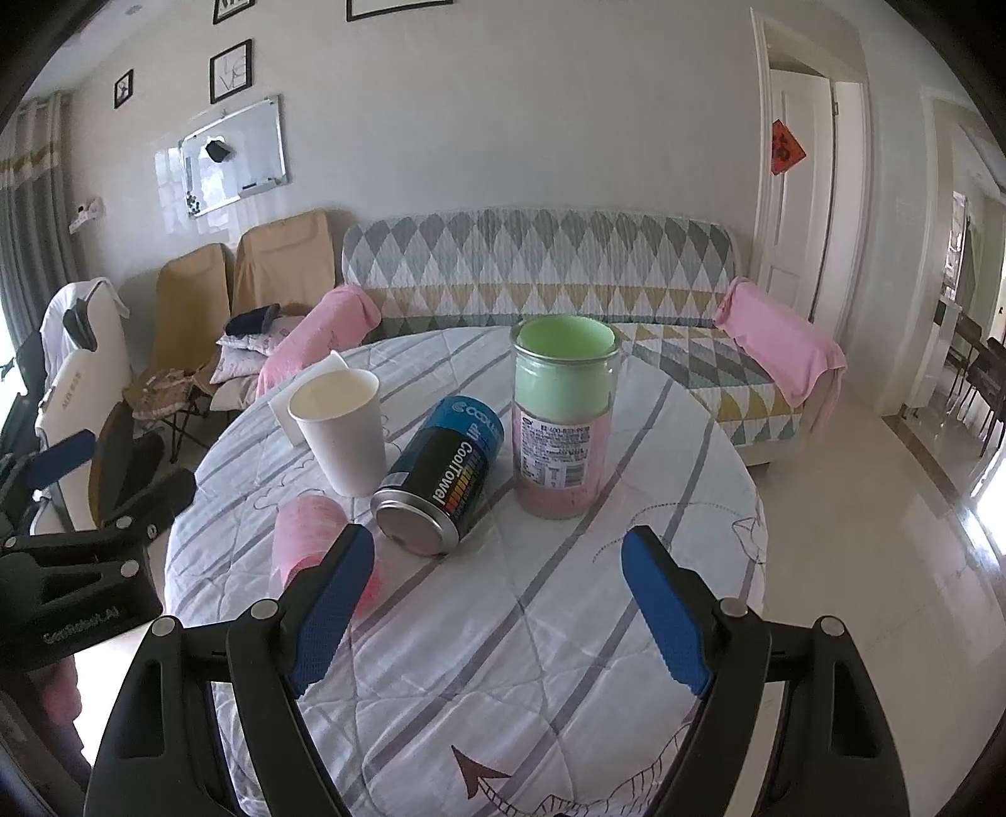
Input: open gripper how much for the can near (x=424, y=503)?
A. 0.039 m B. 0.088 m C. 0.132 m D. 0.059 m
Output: D.
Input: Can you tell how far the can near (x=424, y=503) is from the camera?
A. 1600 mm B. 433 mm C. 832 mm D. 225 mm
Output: D.
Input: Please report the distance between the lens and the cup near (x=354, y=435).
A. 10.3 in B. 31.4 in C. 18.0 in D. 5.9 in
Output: A.
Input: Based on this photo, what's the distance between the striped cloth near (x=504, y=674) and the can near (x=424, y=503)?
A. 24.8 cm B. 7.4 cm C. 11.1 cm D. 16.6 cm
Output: C.
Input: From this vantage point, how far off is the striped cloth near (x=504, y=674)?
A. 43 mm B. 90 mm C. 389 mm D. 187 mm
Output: D.
